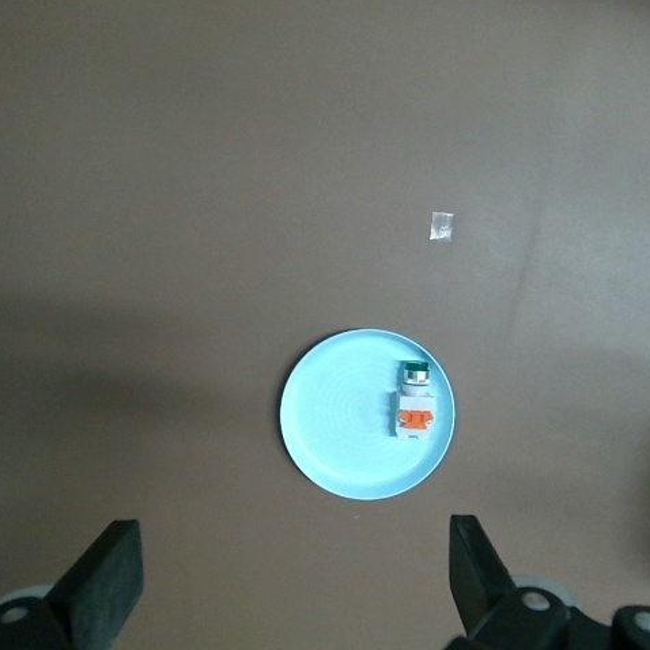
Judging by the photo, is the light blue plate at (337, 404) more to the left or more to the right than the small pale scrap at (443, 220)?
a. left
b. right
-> a. left
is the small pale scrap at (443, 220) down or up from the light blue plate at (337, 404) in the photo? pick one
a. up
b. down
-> a. up
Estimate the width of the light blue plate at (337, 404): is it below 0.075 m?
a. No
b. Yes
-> a. No
